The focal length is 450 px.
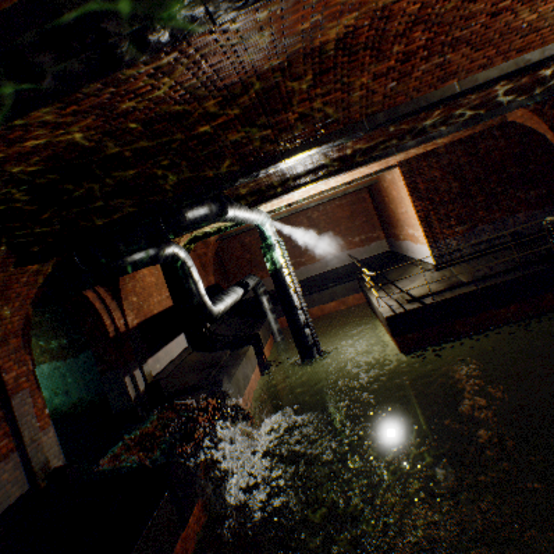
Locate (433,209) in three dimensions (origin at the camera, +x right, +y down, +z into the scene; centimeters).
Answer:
(527, -239, 1591)

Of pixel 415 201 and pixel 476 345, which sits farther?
pixel 415 201

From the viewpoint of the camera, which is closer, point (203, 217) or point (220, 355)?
point (203, 217)

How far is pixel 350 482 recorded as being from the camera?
15.7 metres

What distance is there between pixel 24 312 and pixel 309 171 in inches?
275

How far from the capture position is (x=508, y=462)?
1370 cm

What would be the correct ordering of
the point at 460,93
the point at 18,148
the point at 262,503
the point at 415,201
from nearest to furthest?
the point at 18,148 → the point at 460,93 → the point at 262,503 → the point at 415,201

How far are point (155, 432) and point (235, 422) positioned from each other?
224cm

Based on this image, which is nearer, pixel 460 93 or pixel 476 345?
pixel 460 93

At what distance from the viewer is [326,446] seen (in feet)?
59.8

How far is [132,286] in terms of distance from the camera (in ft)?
41.8

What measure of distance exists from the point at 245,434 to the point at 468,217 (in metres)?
10.2

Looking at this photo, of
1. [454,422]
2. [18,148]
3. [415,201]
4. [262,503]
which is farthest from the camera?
[415,201]

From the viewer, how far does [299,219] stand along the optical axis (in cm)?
2624

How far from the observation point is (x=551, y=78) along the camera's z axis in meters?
10.2

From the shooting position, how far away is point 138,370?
1222cm

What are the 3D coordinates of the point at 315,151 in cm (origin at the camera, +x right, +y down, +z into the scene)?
(54, -187, 654)

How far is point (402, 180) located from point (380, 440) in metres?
9.58

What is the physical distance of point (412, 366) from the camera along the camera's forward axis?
1432 centimetres

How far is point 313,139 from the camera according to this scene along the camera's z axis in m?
6.36

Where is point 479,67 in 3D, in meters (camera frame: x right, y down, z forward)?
(2.60, -2.75, 5.95)

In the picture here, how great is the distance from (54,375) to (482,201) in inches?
580

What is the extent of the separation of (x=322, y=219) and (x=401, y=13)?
72.9 feet
